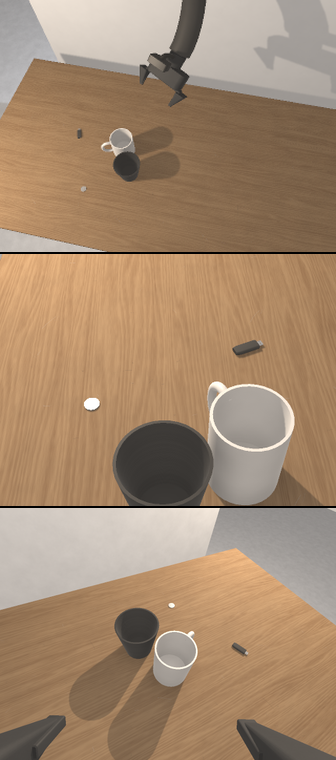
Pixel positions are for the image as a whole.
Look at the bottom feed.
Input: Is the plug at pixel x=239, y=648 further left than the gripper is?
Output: no
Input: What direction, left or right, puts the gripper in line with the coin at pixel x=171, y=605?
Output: right
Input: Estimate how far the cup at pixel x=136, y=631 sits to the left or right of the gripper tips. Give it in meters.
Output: left 0.062 m
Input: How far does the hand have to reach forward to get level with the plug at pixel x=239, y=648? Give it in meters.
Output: roughly 0.330 m
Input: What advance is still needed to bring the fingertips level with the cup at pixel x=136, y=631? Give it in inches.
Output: roughly 12.4 in
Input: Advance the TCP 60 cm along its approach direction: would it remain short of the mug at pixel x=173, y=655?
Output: no
